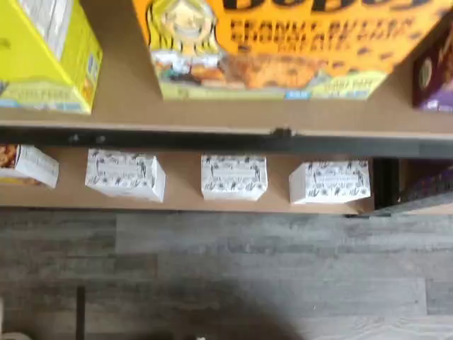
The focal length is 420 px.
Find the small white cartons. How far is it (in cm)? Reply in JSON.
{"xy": [233, 178], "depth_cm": 79.1}
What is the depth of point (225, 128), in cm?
31.6
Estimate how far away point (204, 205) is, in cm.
96.2
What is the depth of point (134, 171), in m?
0.782
